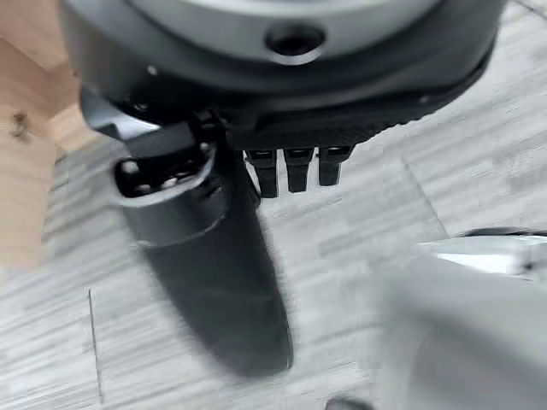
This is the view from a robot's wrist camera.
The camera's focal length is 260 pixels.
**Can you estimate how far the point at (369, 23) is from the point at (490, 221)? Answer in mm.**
697 millimetres

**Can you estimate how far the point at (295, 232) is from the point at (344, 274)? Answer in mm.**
156 millimetres

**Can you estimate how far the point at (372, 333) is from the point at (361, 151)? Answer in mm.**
442 millimetres

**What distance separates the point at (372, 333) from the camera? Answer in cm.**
56.2 centimetres

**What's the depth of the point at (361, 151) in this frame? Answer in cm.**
68.2 centimetres

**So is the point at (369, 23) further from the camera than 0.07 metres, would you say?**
nope

